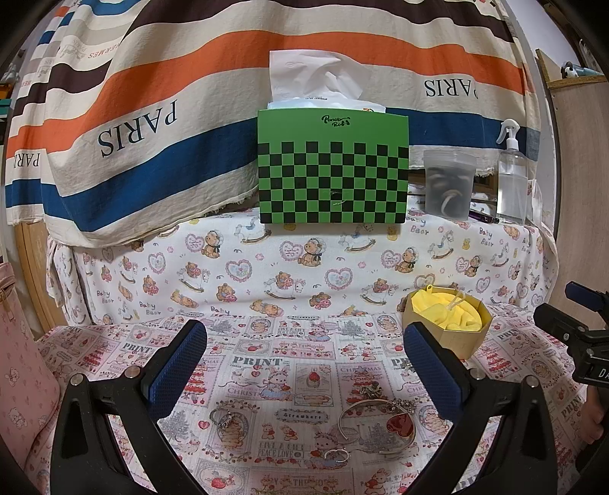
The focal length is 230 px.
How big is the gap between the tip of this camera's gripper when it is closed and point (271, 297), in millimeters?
189

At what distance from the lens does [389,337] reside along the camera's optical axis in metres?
0.272

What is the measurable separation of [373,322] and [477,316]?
5.95 inches

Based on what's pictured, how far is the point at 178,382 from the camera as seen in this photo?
0.071 metres

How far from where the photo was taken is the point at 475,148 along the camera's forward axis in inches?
11.94

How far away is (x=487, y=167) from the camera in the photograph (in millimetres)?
318

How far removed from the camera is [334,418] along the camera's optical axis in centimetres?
16.2

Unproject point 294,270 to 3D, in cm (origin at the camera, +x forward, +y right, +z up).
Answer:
(30.0, -1.1, -2.0)

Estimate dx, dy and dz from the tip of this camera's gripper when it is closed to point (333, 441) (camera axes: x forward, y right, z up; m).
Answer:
(0.008, 0.024, -0.112)

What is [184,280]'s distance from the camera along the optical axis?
1.008ft

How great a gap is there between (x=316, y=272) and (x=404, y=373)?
0.165m

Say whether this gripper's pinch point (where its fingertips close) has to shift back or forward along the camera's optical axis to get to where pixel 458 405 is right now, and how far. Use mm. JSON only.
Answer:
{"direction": "back", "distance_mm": 80}

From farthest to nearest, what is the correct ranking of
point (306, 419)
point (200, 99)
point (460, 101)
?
point (460, 101), point (200, 99), point (306, 419)

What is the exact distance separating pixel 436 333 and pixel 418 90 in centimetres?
39.2

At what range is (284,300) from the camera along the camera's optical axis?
316mm

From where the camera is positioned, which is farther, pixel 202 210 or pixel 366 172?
pixel 202 210

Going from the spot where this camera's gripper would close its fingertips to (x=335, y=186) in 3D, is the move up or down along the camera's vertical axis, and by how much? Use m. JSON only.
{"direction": "up", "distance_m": 0.109}

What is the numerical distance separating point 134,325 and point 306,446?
0.299 meters

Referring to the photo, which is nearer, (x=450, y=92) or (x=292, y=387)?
(x=292, y=387)

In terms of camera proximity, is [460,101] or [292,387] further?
[460,101]

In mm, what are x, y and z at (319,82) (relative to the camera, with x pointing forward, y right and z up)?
(261, 23, 240)

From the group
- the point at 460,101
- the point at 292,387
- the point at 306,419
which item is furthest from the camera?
the point at 460,101

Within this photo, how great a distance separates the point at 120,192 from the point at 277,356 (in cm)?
29.4

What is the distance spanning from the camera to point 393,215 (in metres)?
0.259

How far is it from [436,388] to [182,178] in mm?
316

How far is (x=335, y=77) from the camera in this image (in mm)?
262

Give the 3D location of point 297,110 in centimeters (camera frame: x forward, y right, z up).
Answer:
(21.6, -0.6, 15.4)
